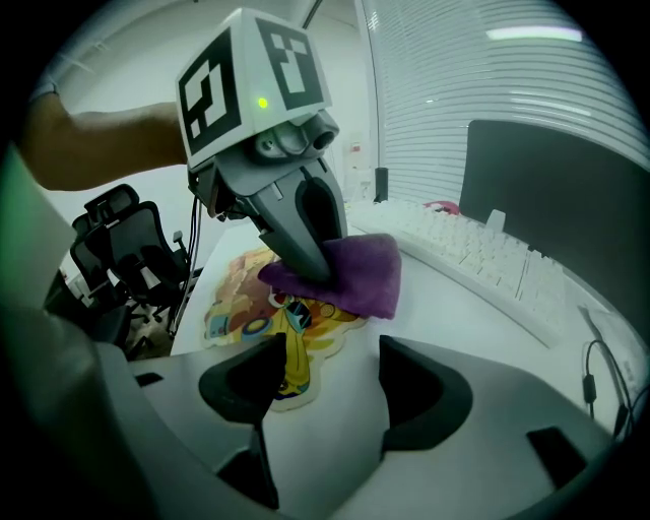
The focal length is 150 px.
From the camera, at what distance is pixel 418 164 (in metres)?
0.423

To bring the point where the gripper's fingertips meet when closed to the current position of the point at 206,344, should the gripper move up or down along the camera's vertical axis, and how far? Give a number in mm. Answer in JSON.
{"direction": "down", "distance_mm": 24}

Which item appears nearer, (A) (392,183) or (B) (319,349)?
(B) (319,349)

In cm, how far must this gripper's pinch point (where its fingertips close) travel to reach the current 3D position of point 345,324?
2.8

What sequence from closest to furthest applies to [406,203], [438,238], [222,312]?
1. [222,312]
2. [438,238]
3. [406,203]

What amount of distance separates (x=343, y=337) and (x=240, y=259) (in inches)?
8.30

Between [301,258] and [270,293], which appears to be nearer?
[301,258]

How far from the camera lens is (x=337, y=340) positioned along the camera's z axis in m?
0.112

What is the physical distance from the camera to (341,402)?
7.3 cm

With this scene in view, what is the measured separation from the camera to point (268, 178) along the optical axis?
0.328 ft

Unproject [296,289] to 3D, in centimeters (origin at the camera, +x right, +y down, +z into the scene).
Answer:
(-3.2, 3.1, 15.2)

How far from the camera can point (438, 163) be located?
1.183 feet

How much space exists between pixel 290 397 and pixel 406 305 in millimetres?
123

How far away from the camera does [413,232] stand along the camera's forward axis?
0.677 feet

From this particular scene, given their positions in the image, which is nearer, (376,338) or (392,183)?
(376,338)

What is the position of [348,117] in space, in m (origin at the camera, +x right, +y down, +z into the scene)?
(0.232, -1.583, 1.331)

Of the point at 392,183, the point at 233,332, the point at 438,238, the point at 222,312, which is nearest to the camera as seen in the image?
the point at 233,332

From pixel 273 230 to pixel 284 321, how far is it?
80 millimetres

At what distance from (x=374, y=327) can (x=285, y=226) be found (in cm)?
10.8

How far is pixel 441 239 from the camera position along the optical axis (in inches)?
7.13

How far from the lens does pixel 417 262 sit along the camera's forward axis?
190 millimetres

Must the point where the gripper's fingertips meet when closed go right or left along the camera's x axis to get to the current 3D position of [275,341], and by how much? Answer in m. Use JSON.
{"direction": "left", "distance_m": 0.023}

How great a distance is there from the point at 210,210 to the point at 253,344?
11.0 cm

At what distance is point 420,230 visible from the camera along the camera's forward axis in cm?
20.7

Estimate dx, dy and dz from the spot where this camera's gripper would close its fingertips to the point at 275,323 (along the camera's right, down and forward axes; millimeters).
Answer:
(-40, 4, 22)

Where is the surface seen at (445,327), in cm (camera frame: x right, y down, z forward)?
(10.1, 5.8, 10.7)

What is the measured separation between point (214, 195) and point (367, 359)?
167 mm
